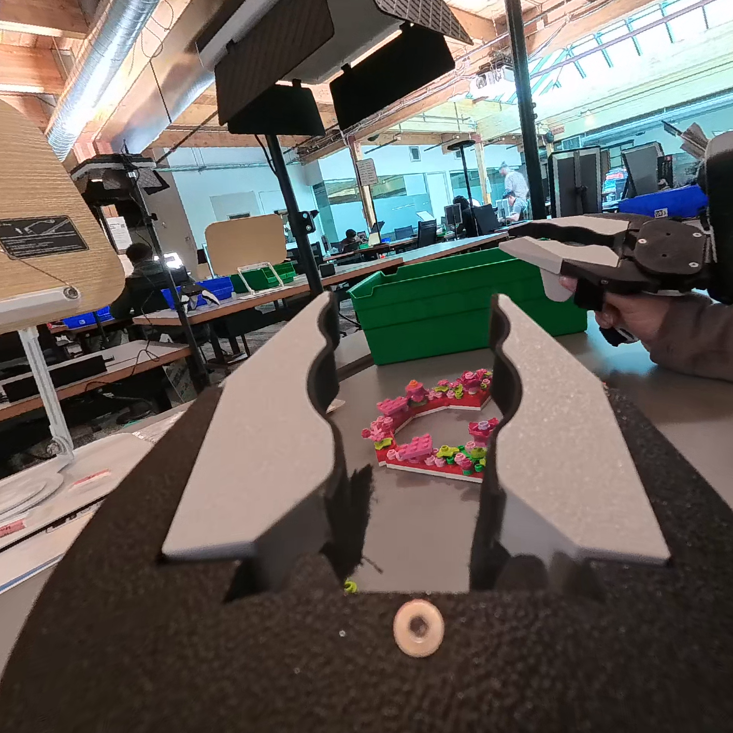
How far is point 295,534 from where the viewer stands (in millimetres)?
71

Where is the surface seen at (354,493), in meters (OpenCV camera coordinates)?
(-0.003, 0.083, 0.287)

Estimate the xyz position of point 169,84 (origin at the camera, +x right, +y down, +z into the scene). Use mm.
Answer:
(-1719, -2563, 3848)

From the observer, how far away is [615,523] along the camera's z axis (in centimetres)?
6.3

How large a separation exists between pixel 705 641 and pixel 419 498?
0.219 meters

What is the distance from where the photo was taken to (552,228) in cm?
35.0

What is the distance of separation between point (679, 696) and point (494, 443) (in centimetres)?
4.1

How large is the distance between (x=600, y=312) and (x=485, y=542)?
22.6cm

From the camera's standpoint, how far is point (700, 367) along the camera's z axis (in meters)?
0.295

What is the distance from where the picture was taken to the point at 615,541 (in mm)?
61

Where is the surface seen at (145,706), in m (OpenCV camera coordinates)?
(-0.022, 0.035, 0.049)

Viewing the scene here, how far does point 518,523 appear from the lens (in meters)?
0.069

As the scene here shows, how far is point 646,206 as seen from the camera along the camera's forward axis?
4.635 feet

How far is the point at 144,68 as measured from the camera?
4009 millimetres

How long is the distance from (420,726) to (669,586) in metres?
0.038

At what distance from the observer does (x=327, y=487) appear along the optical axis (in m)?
0.074
